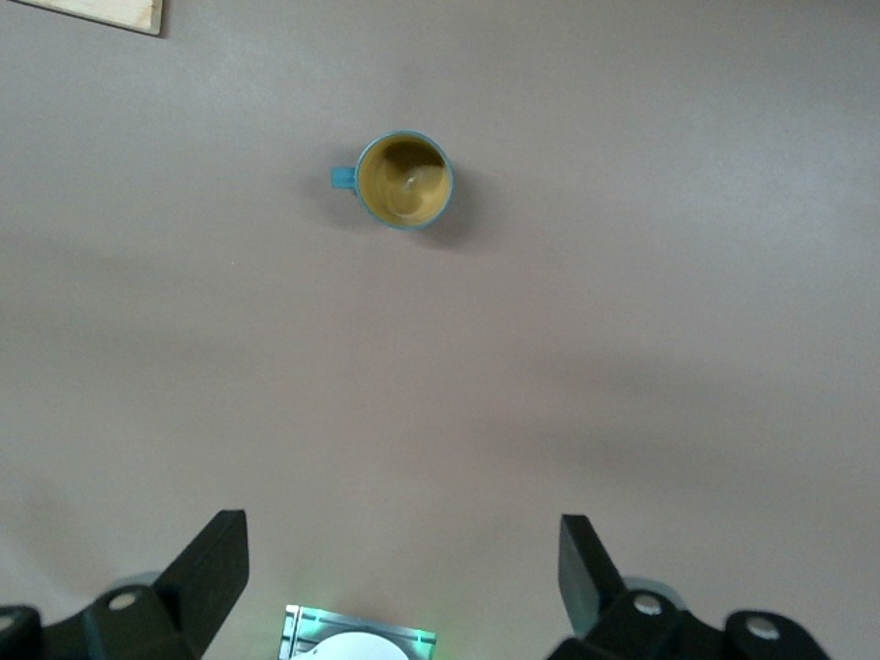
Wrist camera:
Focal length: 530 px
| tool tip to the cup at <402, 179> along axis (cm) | 38.8 |
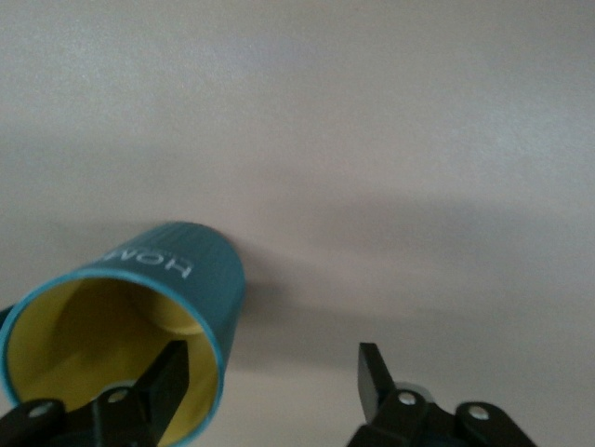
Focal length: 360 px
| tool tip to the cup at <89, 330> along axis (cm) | 1.4 |
